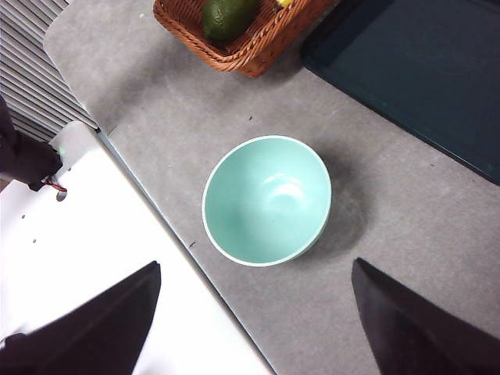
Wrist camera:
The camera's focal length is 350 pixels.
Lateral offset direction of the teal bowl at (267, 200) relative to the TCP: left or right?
Right.

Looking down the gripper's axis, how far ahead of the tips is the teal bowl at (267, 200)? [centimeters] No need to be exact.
23 cm.

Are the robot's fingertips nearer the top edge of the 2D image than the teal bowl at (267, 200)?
No.

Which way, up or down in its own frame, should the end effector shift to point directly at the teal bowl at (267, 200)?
Down.

